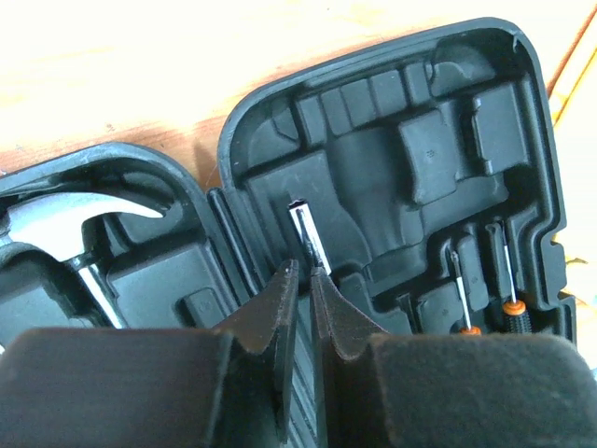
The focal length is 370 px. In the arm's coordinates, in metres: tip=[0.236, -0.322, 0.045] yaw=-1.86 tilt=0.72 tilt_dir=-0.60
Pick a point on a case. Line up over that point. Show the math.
Case: at (413, 140)
Where the gripper would land: (294, 263)
Offset right in the image ≈ 0.049 m
Offset up in the image ≈ 0.054 m
Image right, in the arm's axes = (cos(yaw), sin(yaw)) = (cos(-1.86), sin(-1.86)) = (-0.285, -0.958)
Image up, in the arm's axes = (-sin(yaw), cos(yaw)) = (0.958, -0.285)
Move = offset right × image right + offset up × image up = 0.049 × (-0.285, -0.958) + 0.054 × (0.958, -0.285) = (0.038, -0.062) m
New position = tip + move = (0.236, -0.322) + (0.038, -0.062) = (0.274, -0.384) m
Length of the move = √(0.038² + (-0.062)²) = 0.073 m
Lined up before the move (within 0.02 m)? 0.073 ≥ 0.02, so no
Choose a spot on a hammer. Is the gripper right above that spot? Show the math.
Hammer: at (47, 223)
Where the gripper would land: (294, 263)
Offset right in the image ≈ -0.093 m
Offset up in the image ≈ 0.021 m
Image right, in the arm's axes = (cos(yaw), sin(yaw)) = (cos(-1.86), sin(-1.86)) = (-0.285, -0.958)
Image up, in the arm's axes = (-sin(yaw), cos(yaw)) = (0.958, -0.285)
Move = offset right × image right + offset up × image up = -0.093 × (-0.285, -0.958) + 0.021 × (0.958, -0.285) = (0.047, 0.083) m
New position = tip + move = (0.236, -0.322) + (0.047, 0.083) = (0.283, -0.239) m
Length of the move = √(0.047² + 0.083²) = 0.095 m
Lined up (within 0.02 m)? 0.095 ≥ 0.02, so no
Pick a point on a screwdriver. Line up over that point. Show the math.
Screwdriver: at (469, 326)
Where the gripper would land: (294, 263)
Offset right in the image ≈ 0.094 m
Offset up in the image ≈ -0.039 m
Image right, in the arm's axes = (cos(yaw), sin(yaw)) = (cos(-1.86), sin(-1.86)) = (-0.285, -0.958)
Image up, in the arm's axes = (-sin(yaw), cos(yaw)) = (0.958, -0.285)
Move = offset right × image right + offset up × image up = 0.094 × (-0.285, -0.958) + (-0.039) × (0.958, -0.285) = (-0.064, -0.079) m
New position = tip + move = (0.236, -0.322) + (-0.064, -0.079) = (0.172, -0.401) m
Length of the move = √((-0.064)² + (-0.079)²) = 0.102 m
Lined up before the move (within 0.02 m)? 0.102 ≥ 0.02, so no
